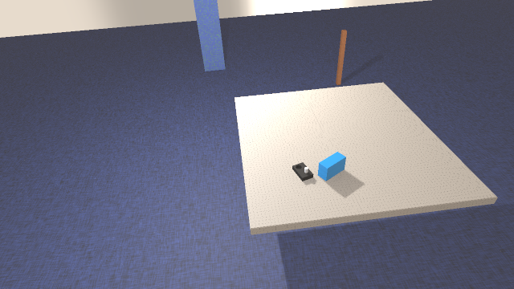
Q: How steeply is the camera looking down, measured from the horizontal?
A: about 37 deg
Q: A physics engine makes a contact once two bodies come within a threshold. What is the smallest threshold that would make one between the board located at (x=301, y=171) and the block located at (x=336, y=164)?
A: about 1.9 centimeters
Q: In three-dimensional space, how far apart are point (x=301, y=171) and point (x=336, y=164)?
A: about 11.5 centimeters
